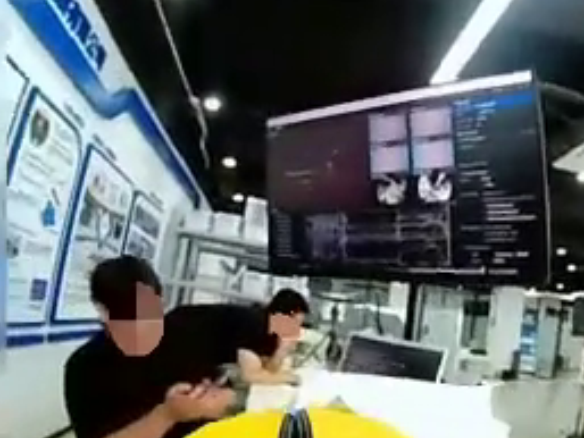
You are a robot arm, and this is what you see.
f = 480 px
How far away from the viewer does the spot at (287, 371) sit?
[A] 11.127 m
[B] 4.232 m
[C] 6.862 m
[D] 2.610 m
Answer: D
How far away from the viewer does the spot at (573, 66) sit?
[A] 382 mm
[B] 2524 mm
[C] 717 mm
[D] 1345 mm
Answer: B
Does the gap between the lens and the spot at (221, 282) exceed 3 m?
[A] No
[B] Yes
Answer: B
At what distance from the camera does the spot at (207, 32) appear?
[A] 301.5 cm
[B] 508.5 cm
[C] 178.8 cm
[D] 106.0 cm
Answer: A
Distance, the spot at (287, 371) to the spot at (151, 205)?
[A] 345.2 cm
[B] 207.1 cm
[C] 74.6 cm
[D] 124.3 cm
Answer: B
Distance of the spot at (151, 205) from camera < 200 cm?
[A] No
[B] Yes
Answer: A
